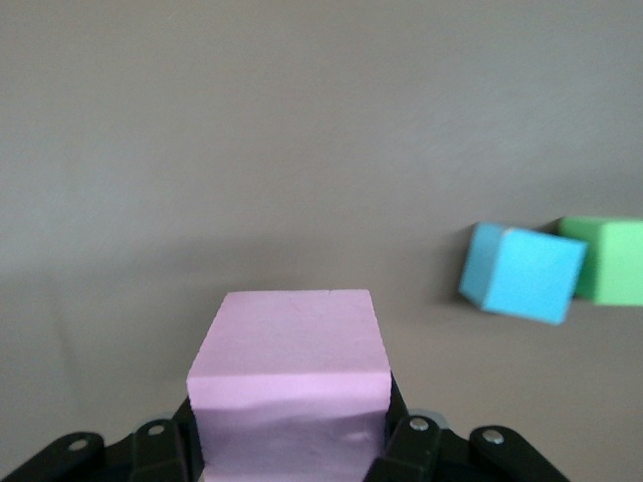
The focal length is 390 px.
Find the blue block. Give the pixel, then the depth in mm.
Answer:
(523, 271), 278 mm

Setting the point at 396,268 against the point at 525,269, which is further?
the point at 396,268

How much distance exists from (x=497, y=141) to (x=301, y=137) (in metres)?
0.166

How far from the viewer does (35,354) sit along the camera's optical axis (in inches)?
14.53

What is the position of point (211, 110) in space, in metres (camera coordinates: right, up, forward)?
(-0.097, 0.114, 0.334)

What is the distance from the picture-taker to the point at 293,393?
116 millimetres

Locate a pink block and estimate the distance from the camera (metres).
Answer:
[290, 377], 0.115 metres

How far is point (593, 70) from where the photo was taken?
316 mm

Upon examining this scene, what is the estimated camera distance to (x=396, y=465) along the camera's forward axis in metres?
0.088

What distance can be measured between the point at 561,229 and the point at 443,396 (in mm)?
179

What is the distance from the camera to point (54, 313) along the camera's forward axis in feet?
1.190

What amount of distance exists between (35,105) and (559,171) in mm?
458

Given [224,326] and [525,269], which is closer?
[224,326]

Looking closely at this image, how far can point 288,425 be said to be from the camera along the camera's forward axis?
11.9 centimetres

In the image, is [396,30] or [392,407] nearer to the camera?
[392,407]

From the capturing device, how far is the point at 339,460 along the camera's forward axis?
4.87 inches

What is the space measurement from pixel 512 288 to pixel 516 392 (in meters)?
0.131

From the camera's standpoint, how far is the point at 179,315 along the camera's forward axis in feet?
1.172

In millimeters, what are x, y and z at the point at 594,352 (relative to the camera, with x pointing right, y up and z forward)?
(241, -99, 344)
